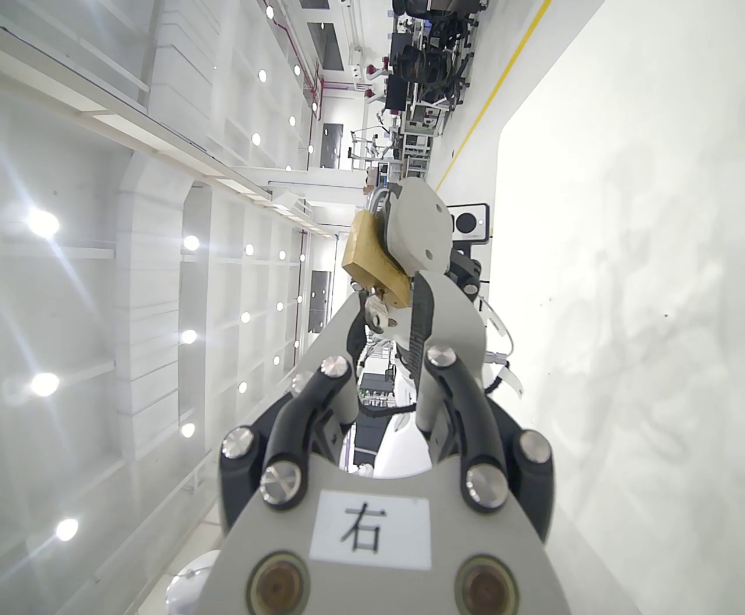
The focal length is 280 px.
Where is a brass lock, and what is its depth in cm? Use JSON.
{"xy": [372, 262], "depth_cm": 15.5}
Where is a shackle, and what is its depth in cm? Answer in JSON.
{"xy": [378, 198], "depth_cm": 16.8}
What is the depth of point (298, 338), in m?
7.476
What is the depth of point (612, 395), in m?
0.271
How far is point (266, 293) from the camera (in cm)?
626.4
